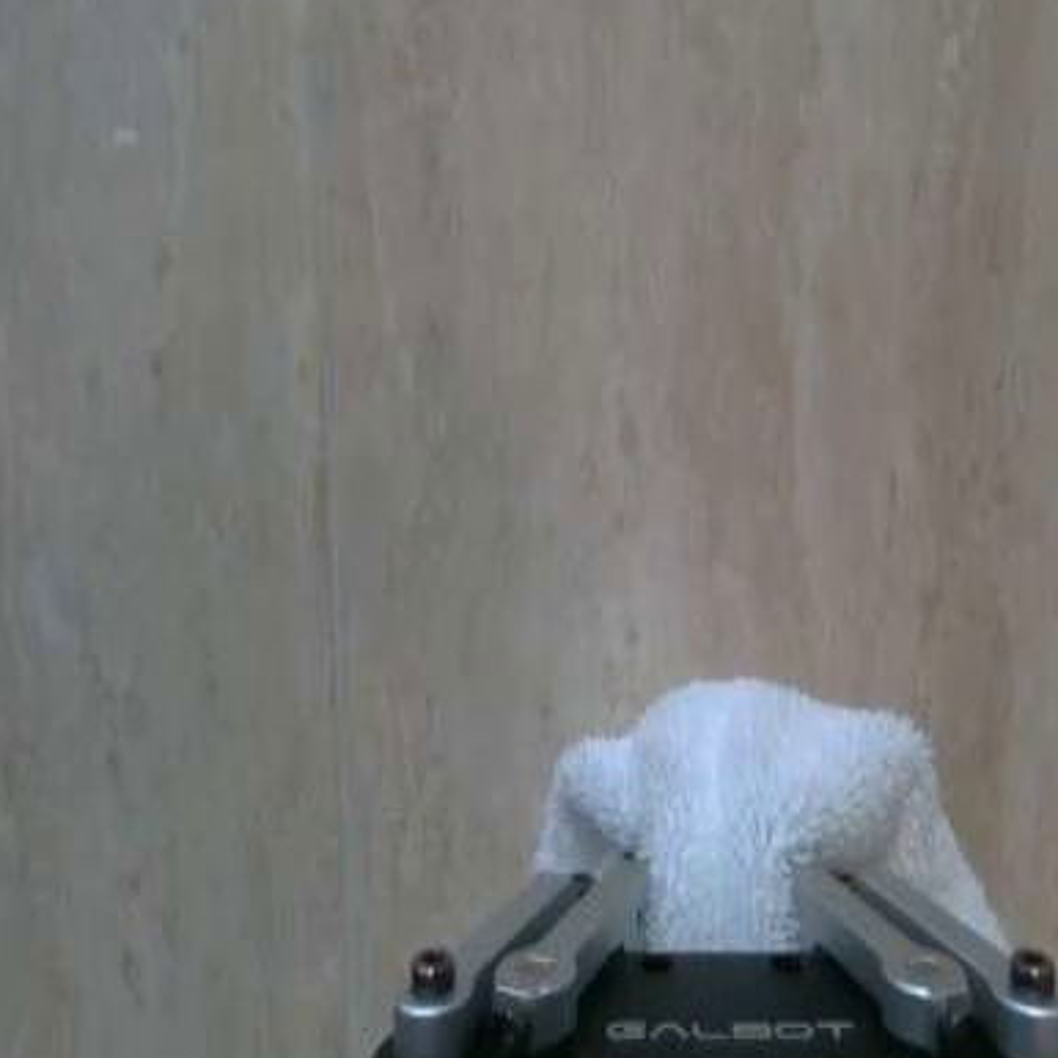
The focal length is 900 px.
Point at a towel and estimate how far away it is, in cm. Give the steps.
Pixel: (740, 784)
Edges: (548, 814), (943, 814)
Size in the image = 943 - 548 = 395 px
Actual size: about 8.1 cm
Depth = focal length * actual size / size in the image = 900 * 8.1 / 395 = 18.5 cm
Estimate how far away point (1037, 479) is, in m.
0.247
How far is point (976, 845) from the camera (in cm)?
25.2
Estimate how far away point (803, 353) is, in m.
0.233
